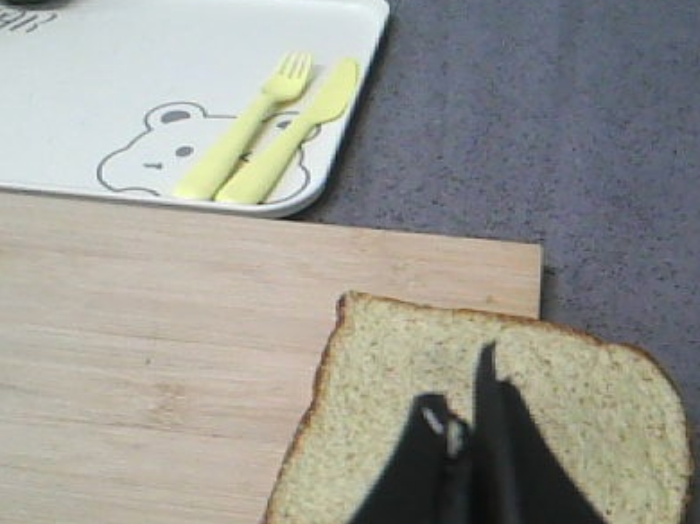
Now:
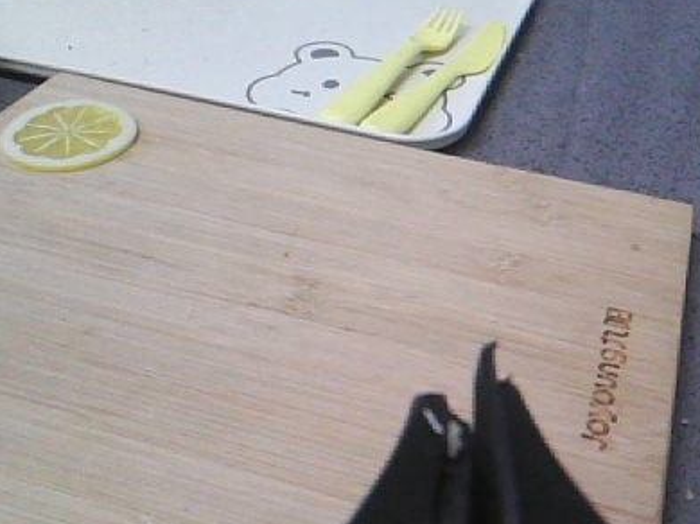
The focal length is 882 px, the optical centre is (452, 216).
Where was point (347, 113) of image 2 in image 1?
[202, 186]
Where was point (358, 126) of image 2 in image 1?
[212, 201]
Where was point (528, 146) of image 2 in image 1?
[387, 194]
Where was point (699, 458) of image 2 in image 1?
hidden
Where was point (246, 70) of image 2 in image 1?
[95, 148]
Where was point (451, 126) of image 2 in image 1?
[308, 185]
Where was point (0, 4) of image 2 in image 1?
out of view
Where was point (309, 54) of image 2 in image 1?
[160, 119]
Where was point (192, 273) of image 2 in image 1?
[54, 397]
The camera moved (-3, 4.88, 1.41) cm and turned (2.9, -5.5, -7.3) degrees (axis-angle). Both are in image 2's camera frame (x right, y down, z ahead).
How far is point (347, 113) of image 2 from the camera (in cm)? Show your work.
Same point in image 1: (202, 186)
Lens distortion: small
With the camera's turn undone = (202, 186) rotated by (-2.9, 5.5, 7.3) degrees = (294, 205)
Shift in y = 205 - 113 = 92 px
Pixels from centre = 205 - 216 = -11 px
Depth = (focal length * move down - pixels from centre * move ahead) / shift = (882 * 4.88 - (-11) * 1.41) / 92 = (4304.16 - (-15.51)) / 92 = 4319.67 / 92 = 47.0 cm
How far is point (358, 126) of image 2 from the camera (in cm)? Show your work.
Same point in image 1: (212, 201)
Lens distortion: small
With the camera's turn undone = (212, 201) rotated by (-2.9, 5.5, 7.3) degrees = (302, 221)
Shift in y = 221 - 126 = 95 px
Pixels from centre = 221 - 216 = 5 px
Depth = (focal length * move down - pixels from centre * move ahead) / shift = (882 * 4.88 - 5 * 1.41) / 95 = (4304.16 - 7.05) / 95 = 4297.11 / 95 = 45.2 cm
